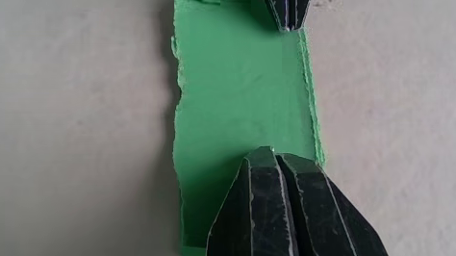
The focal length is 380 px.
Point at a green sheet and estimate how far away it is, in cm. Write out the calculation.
Position in the image: (245, 81)
Endpoints: (178, 73), (309, 62)
Size in the image = √((309 − 178)² + (73 − 62)²) = 131 px
True size ≈ 3.9 cm
Depth = focal length × true size / size in the image = 380 × 3.9 / 131 = 11.3 cm
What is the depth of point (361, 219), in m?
0.070
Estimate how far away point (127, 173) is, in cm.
10.1
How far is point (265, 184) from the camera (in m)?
0.076
